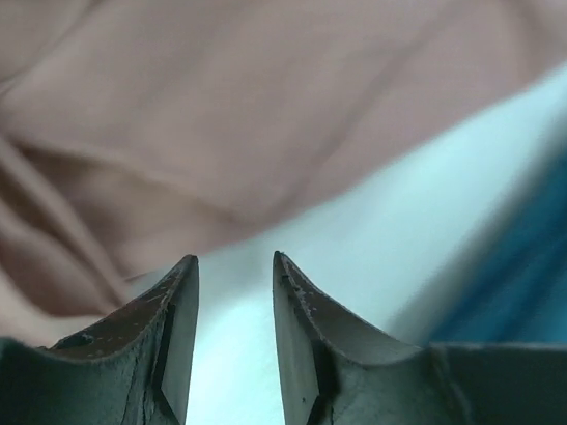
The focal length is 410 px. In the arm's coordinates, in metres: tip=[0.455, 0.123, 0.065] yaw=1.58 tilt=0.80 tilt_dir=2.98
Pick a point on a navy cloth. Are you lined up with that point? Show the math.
Navy cloth: pixel (521, 294)
Where the gripper would land if lowered straight down: (222, 244)
Gap right in the image: about 0.131 m
Gap up in the image: about -0.020 m
Image right, in the arm's axes = (cos(yaw), sin(yaw)) = (cos(1.58), sin(1.58)) = (-0.009, 1.000)
Image up, in the arm's axes = (-sin(yaw), cos(yaw)) = (-1.000, -0.009)
Move = gap right * image right + gap up * image up = 0.131 * (-0.009, 1.000) + (-0.020) * (-1.000, -0.009) = (0.019, 0.131) m
Goal = tip + move = (0.455, 0.123) + (0.019, 0.131) = (0.474, 0.254) m
Distance to move = sqrt(0.019^2 + 0.131^2) = 0.132 m
Lined up (within 0.02 m)? 0.132 >= 0.02, so no
